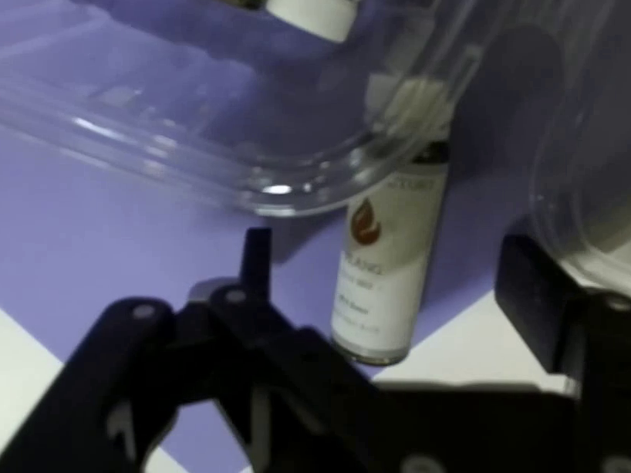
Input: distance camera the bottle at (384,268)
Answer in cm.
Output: approx. 16.0 cm
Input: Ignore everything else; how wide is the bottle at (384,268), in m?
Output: approx. 0.025 m
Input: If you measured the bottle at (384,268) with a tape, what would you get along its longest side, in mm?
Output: approx. 59 mm
